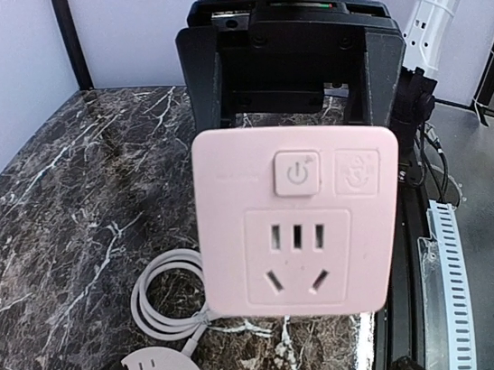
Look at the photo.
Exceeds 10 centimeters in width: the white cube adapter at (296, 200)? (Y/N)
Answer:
N
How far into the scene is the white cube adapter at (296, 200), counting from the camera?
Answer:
about 8.5 centimeters
